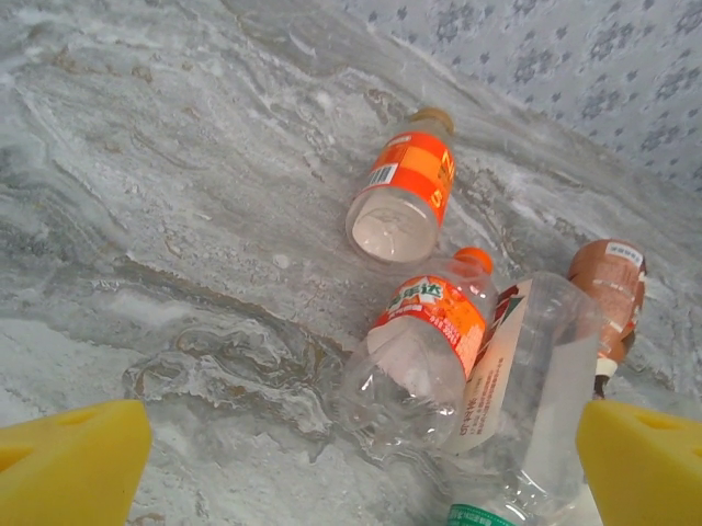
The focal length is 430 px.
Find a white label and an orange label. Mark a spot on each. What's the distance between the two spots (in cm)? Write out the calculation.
White label: at (615, 249), depth: about 33.5 cm
Orange label: at (428, 298), depth: about 23.6 cm
Offset in the image plane: about 16.7 cm
Depth offset = 33.5 - 23.6 = 9.9 cm
Total distance = sqrt(offset in the image plane^2 + depth offset^2) = sqrt(16.7^2 + 9.9^2) = 19.4 cm
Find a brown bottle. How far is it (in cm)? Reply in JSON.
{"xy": [608, 269], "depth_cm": 32.3}
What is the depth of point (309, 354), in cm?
24.5
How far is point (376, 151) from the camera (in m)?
0.363
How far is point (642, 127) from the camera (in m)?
0.587
